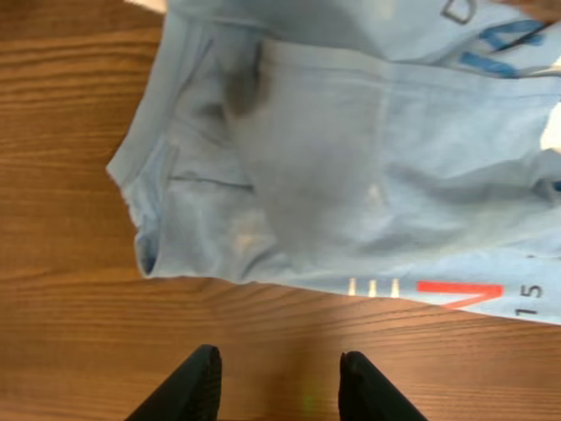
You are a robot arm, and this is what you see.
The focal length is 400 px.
Question: How long is a straight line from the fingertips to the light blue fabric @ column 389, row 147 in inches? Answer in JSON.
Answer: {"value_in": 6.7}

